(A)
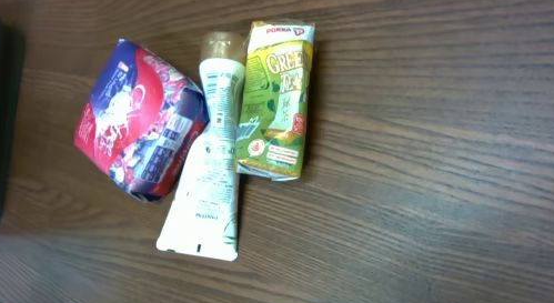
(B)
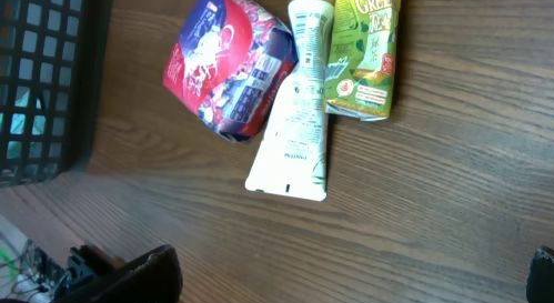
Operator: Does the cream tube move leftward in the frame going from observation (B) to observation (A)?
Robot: Yes
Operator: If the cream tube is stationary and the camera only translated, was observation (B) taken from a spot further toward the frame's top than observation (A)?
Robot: No
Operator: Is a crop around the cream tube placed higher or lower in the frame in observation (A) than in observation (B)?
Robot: Lower
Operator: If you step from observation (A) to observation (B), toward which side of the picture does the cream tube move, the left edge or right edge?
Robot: Right edge
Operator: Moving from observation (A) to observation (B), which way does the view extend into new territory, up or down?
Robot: Down
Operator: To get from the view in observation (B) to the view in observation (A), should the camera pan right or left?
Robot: Right
